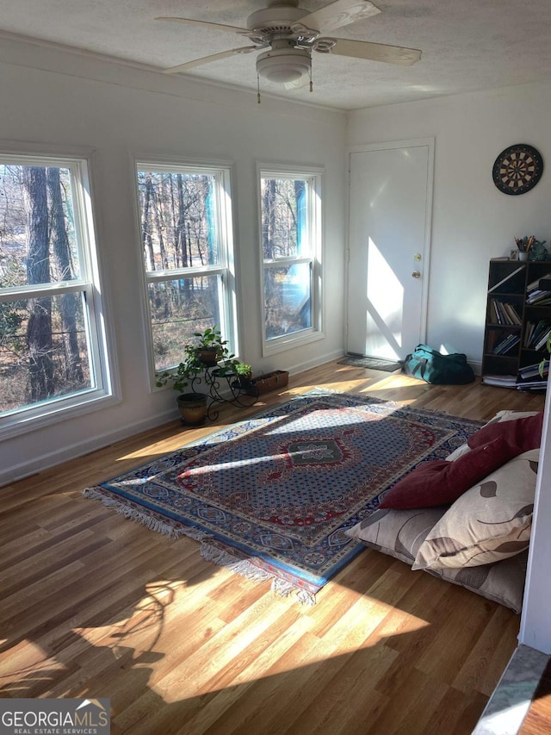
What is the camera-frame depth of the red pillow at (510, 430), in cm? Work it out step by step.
Opposite edges: (468, 444), (542, 430)
True size across the line of sight ≈ 32.1 cm
Apparent size = √((542 − 468)² + (444 − 430)²) = 75 px
Focal length ≈ 570 px
Depth = focal length × true size / apparent size = 570 × 32.1 / 75 = 244.0 cm
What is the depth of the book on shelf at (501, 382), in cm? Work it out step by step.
Opposite edges: (481, 381), (516, 381)
True size across the line of sight ≈ 30.7 cm
Apparent size = 516 − 481 = 35 px
Depth = focal length × true size / apparent size = 570 × 30.7 / 35 = 500.0 cm
